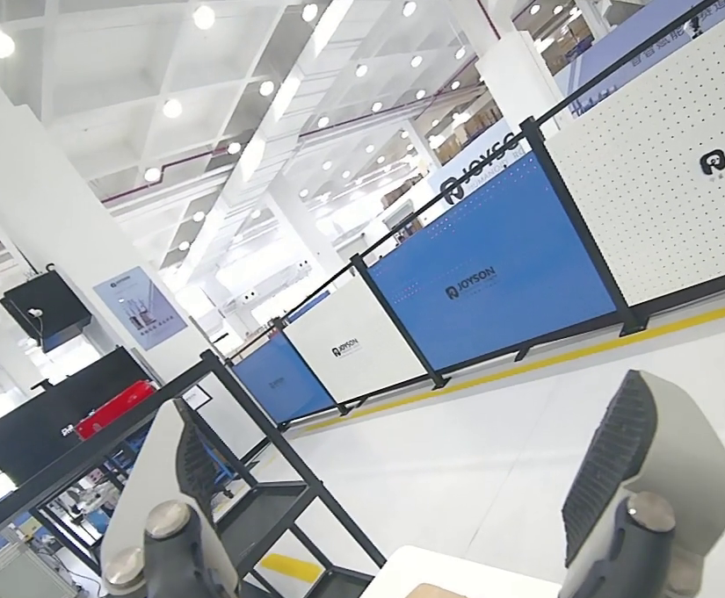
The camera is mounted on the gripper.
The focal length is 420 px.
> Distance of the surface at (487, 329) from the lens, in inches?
approx. 100.9 inches
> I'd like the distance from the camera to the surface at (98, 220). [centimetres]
approx. 393.9 centimetres
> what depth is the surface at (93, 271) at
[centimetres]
approx. 375.4 centimetres
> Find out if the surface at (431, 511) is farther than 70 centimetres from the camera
yes
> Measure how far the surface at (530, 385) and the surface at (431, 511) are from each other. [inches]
approx. 35.2 inches
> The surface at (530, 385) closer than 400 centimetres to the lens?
yes
